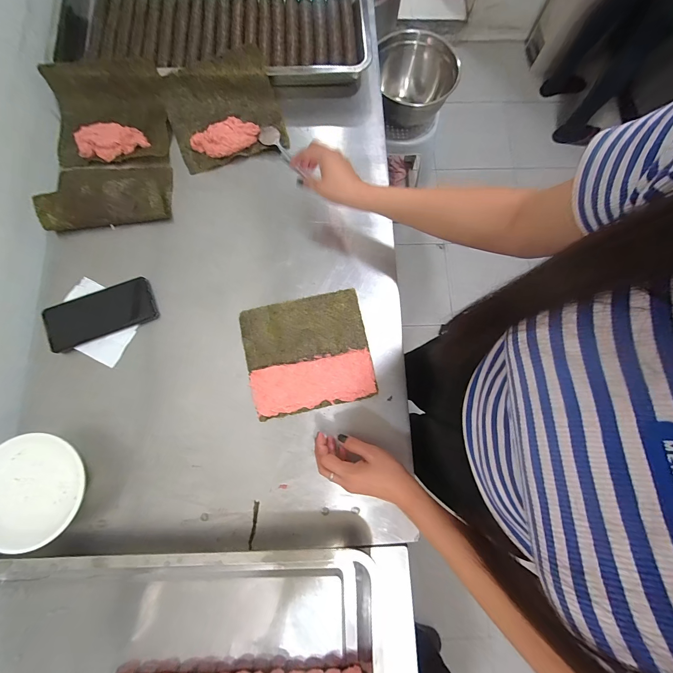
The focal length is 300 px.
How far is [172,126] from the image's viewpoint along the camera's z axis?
0.56 m

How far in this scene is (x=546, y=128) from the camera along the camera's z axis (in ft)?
4.84

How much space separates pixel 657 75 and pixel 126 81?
1924 mm

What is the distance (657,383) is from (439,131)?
5.527ft

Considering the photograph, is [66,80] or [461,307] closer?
[66,80]

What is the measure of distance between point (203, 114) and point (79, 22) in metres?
0.36

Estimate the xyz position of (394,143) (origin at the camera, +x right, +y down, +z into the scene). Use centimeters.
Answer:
(19.4, -64.2, 99.4)

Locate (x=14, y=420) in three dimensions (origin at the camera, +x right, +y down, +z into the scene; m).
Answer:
(-0.497, 0.129, 0.461)

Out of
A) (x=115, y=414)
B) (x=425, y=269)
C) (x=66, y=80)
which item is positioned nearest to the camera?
(x=115, y=414)

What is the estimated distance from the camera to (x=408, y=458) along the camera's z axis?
469mm

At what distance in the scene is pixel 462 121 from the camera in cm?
147.8

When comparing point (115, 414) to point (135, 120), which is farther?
point (135, 120)

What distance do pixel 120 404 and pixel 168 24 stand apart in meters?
0.72

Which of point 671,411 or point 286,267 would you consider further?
point 286,267

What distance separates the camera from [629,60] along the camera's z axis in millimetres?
1189

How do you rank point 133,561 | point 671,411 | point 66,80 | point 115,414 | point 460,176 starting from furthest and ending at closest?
point 460,176, point 66,80, point 115,414, point 133,561, point 671,411

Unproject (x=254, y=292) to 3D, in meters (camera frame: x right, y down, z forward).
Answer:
(-0.141, -0.075, 0.511)

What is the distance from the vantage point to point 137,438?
18.27 inches

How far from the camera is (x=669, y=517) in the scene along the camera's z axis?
124 millimetres

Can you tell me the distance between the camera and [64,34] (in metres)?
0.59

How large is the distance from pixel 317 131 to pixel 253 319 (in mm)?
385

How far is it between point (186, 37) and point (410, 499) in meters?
0.90

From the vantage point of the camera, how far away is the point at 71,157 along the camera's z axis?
0.54 metres
